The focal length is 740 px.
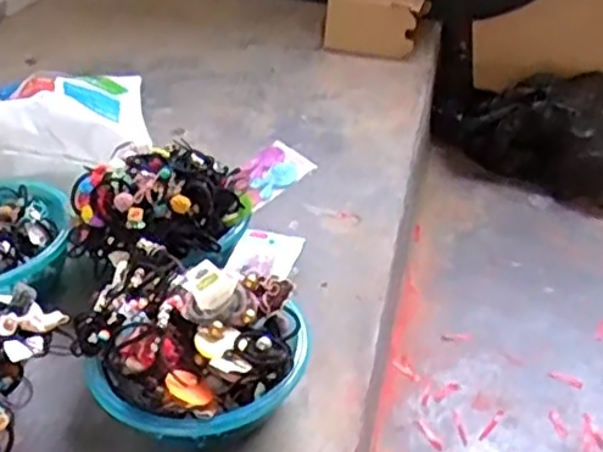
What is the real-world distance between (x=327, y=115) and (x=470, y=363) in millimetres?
518

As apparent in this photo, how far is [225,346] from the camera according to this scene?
0.72m

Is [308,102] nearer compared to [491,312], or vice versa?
[491,312]

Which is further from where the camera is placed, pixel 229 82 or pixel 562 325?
pixel 229 82

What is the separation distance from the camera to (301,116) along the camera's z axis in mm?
1328

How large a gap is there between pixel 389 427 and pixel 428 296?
27.9cm

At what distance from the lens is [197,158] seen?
93.8 cm

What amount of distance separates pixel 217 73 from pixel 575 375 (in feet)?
2.83

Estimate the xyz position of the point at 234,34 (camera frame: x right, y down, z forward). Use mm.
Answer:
(-150, -430, 1683)

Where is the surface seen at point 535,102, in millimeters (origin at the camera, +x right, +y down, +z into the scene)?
(461, -242, 1459)

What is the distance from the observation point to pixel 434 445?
3.209 feet

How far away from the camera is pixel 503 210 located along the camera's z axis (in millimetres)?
1434

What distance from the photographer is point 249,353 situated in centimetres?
72.4

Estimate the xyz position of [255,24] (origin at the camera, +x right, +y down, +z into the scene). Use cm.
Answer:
(-10.5, -45.5, 169.3)

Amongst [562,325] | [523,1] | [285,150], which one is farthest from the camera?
[523,1]

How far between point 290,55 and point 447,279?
2.020 ft

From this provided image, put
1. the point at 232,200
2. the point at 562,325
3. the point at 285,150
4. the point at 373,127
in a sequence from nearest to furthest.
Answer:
the point at 232,200, the point at 285,150, the point at 562,325, the point at 373,127

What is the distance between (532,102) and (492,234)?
0.977ft

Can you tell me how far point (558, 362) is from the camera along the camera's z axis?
111.0 cm

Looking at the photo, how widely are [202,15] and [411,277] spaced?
890 millimetres

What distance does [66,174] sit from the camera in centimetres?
104.6

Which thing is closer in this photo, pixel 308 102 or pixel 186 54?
pixel 308 102

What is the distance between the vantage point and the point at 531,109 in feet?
4.84
